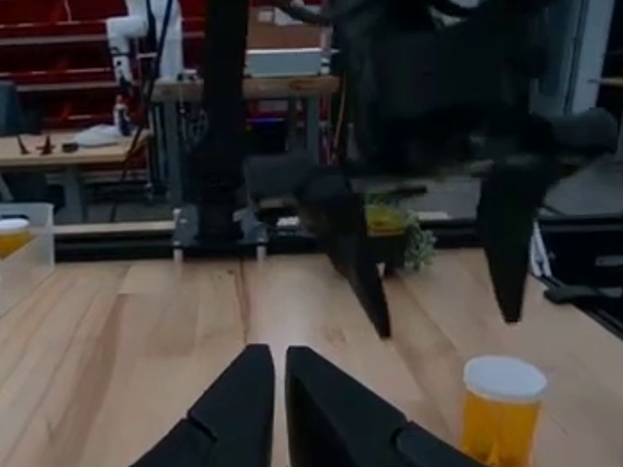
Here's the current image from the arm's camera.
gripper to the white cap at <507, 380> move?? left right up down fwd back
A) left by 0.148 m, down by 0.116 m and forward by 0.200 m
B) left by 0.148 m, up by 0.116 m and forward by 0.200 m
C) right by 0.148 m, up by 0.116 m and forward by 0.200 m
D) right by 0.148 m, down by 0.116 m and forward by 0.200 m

D) right by 0.148 m, down by 0.116 m and forward by 0.200 m

